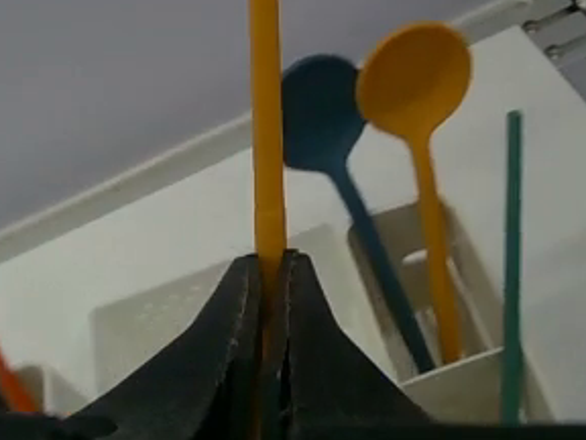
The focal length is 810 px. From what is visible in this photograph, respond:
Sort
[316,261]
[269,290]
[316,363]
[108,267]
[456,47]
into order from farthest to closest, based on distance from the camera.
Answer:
1. [108,267]
2. [316,261]
3. [456,47]
4. [269,290]
5. [316,363]

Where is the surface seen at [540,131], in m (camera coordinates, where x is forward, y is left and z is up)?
(0.477, -0.148, 0.053)

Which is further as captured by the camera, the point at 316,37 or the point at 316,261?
the point at 316,37

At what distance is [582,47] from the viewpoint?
0.522 meters

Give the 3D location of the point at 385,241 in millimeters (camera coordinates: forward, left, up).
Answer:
(293, -34, -7)

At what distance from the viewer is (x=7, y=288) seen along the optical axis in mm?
516

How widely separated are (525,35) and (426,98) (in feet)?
0.955

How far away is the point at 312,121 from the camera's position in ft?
0.890

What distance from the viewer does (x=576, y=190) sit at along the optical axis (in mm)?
449

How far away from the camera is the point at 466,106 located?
0.500m

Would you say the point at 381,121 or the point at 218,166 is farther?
the point at 218,166

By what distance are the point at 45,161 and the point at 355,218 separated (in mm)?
311

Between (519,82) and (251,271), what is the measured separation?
40.6 cm

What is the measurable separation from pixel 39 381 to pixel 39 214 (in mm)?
266

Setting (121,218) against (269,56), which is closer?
(269,56)

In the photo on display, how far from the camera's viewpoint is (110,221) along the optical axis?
20.69 inches

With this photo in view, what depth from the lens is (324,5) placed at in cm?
51.6

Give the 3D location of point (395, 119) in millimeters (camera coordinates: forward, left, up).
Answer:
(276, -35, 35)

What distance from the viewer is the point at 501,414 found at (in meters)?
0.258

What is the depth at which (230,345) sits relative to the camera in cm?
10.2

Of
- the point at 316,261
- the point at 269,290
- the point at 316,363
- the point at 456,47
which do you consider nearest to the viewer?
the point at 316,363

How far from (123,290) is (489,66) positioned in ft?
0.889

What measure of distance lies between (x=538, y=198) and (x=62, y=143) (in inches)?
11.86
